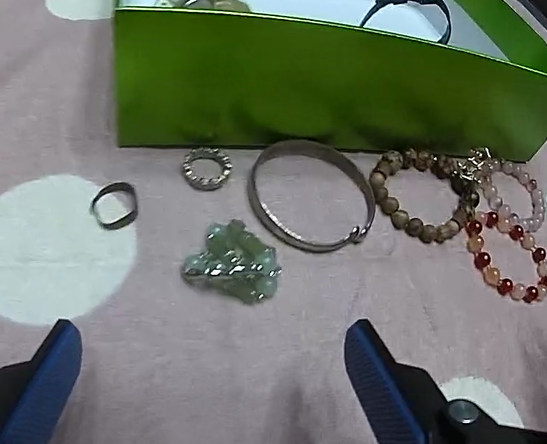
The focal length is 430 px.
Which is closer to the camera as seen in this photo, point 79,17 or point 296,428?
point 296,428

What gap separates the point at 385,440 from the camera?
3.46 inches

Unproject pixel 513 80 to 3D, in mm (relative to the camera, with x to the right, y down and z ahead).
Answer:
(132, -73, 197)

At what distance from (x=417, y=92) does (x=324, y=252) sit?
3.54 inches

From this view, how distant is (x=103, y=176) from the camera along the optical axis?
17.7 cm

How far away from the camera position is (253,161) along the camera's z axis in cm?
20.4

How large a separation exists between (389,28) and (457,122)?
15.3cm

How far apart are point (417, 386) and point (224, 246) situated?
0.312 feet

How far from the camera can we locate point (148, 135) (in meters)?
0.185

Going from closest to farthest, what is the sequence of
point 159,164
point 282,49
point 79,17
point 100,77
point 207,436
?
point 207,436 < point 282,49 < point 159,164 < point 100,77 < point 79,17

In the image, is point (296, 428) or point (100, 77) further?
point (100, 77)

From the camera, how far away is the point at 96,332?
0.139 metres

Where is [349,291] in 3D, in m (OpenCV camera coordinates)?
(0.032, 0.029, 0.176)

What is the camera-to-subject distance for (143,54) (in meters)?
0.149

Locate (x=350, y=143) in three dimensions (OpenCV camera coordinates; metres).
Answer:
(0.040, -0.040, 0.218)

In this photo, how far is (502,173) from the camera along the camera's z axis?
257mm

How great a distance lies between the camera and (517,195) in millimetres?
248

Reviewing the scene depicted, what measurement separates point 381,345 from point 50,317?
0.112 meters

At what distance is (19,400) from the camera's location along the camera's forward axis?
71 mm

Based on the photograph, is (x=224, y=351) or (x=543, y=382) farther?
(x=543, y=382)

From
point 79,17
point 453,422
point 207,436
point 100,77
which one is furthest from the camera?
point 79,17

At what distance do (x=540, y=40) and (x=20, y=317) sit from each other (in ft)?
1.127

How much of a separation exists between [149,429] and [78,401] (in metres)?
0.025
